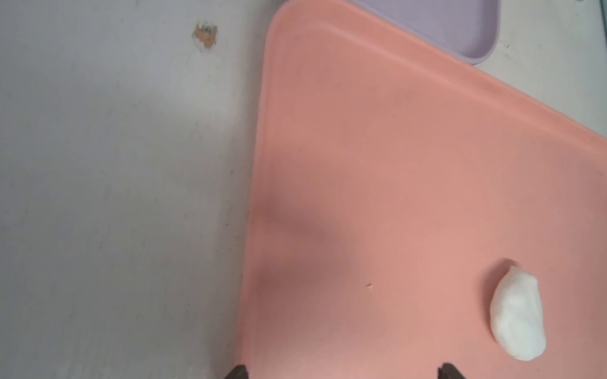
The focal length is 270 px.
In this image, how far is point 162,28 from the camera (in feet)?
0.429

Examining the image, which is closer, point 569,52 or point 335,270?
point 335,270

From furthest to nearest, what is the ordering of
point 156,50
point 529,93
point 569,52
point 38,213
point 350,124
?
1. point 569,52
2. point 529,93
3. point 350,124
4. point 156,50
5. point 38,213

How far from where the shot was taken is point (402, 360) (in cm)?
15.2

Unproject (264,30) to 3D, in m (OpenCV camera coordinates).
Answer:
(-0.019, -0.076, 0.148)

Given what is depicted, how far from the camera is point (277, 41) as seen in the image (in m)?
0.143

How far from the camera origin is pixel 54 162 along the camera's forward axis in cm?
11.2

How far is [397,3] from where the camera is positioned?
0.587 feet

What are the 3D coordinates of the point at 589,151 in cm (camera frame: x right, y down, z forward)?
(27.4, -3.4, 24.7)

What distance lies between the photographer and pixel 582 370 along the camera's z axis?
0.706ft

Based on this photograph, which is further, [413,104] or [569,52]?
[569,52]

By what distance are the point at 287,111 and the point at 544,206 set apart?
0.748 feet

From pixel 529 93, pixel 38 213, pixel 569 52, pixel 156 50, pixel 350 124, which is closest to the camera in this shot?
pixel 38 213

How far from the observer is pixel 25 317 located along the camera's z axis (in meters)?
0.102

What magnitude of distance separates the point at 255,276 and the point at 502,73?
0.788ft

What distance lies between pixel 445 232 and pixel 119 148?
0.603 feet

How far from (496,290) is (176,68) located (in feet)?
0.779

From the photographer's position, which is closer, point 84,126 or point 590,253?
point 84,126

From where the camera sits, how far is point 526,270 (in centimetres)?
20.1

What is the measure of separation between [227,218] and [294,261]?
38mm

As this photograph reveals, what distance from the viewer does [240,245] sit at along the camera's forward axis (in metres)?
0.130

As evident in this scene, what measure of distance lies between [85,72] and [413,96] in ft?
0.550

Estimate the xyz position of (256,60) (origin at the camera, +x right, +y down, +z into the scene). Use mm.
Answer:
(-23, -60, 144)
